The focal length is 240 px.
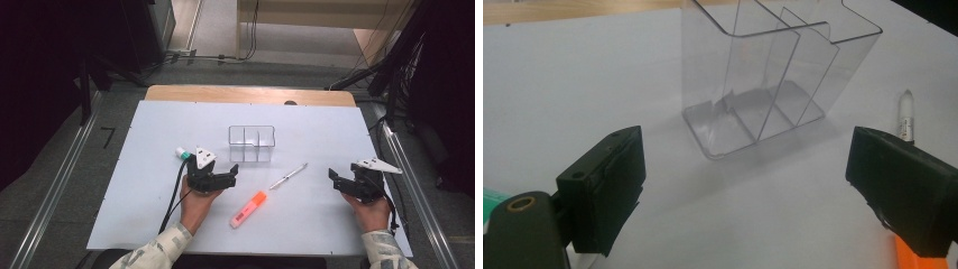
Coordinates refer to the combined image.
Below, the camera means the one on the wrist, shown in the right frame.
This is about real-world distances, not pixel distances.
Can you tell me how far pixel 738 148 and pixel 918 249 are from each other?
130mm

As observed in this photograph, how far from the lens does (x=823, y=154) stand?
202mm

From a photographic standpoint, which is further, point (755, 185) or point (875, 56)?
point (875, 56)

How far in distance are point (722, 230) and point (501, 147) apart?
165mm

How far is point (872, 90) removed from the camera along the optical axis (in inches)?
10.68

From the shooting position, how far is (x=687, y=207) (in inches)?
6.29

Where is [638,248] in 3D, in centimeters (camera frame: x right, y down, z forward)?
(-4.8, 6.6, 14.1)

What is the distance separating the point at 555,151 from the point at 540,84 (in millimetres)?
80

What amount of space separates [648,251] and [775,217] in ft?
0.273

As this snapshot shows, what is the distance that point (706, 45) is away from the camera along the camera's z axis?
4.99 inches

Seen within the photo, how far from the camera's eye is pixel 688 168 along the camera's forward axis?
17.9 cm

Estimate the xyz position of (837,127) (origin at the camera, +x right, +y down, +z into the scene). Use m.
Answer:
(0.109, -0.007, 0.226)

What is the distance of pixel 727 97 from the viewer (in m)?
0.134

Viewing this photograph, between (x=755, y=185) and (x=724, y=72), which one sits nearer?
(x=724, y=72)

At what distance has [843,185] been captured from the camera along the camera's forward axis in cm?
18.6

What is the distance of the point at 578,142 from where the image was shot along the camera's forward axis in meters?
0.181

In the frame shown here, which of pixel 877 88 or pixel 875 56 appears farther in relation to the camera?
pixel 875 56
